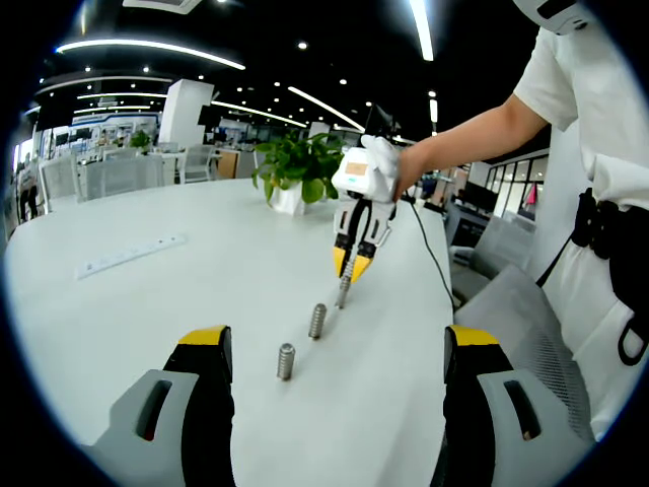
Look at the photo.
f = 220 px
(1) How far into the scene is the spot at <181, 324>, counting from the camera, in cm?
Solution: 21.9 cm
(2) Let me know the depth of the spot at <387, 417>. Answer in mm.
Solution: 171 mm
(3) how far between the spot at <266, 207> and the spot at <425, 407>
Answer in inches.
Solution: 29.6 in
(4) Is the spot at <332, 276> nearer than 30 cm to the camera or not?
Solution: no
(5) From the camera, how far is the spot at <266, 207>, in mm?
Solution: 762 mm
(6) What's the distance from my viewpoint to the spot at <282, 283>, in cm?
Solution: 37.2 cm
